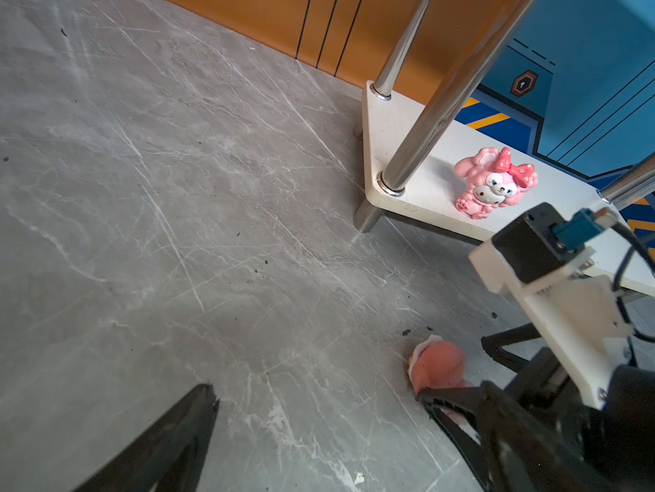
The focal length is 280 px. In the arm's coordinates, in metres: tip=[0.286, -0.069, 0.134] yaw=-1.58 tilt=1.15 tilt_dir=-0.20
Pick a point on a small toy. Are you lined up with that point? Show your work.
Small toy: pixel (436, 366)
Spot straight below the gripper: (269, 431)
Error right in the picture ≈ 0.121 m
Error up in the picture ≈ 0.041 m
Picture right, in the arm's axes = (cos(yaw), sin(yaw)) = (cos(-1.58), sin(-1.58)) = (-0.009, -1.000)
Picture up, in the arm's axes = (-sin(yaw), cos(yaw)) = (1.000, -0.009)
Move = error right * picture right + error up * picture up = 0.121 * (-0.009, -1.000) + 0.041 * (1.000, -0.009) = (0.040, -0.121) m
New position = tip + move = (0.286, -0.069) + (0.040, -0.121) = (0.326, -0.190) m
Length of the move = sqrt(0.040^2 + (-0.121)^2) = 0.127 m
Lined up (within 0.02 m)? 0.127 >= 0.02, so no
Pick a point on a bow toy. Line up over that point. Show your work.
Bow toy: pixel (493, 183)
Spot straight below the gripper: (269, 431)
Error right in the picture ≈ 0.153 m
Error up in the picture ≈ 0.173 m
Picture right, in the arm's axes = (cos(yaw), sin(yaw)) = (cos(-1.58), sin(-1.58)) = (-0.009, -1.000)
Picture up, in the arm's axes = (-sin(yaw), cos(yaw)) = (1.000, -0.009)
Move = error right * picture right + error up * picture up = 0.153 * (-0.009, -1.000) + 0.173 * (1.000, -0.009) = (0.172, -0.155) m
New position = tip + move = (0.286, -0.069) + (0.172, -0.155) = (0.458, -0.224) m
Length of the move = sqrt(0.172^2 + (-0.155)^2) = 0.232 m
Lined up already (within 0.02 m)? 0.232 >= 0.02, so no
